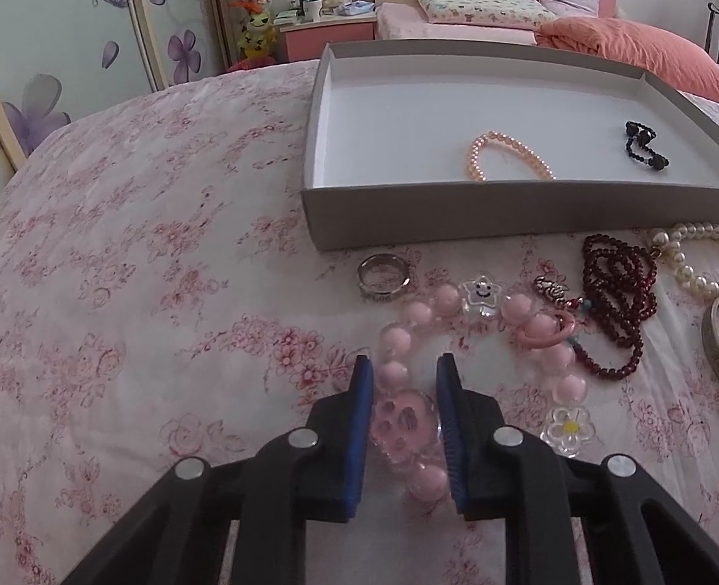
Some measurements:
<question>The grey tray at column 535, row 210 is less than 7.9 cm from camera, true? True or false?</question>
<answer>false</answer>
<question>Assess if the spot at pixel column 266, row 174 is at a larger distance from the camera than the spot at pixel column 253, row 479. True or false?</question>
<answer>true</answer>
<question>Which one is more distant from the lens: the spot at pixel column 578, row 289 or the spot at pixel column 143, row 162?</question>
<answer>That's the spot at pixel column 143, row 162.</answer>
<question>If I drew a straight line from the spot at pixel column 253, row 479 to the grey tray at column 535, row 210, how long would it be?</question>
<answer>Somewhere around 14.7 cm.</answer>
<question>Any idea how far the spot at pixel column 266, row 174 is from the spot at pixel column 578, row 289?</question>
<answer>Close to 17.7 cm.</answer>
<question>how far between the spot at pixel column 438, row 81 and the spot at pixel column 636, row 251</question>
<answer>It's about 20.8 cm.</answer>
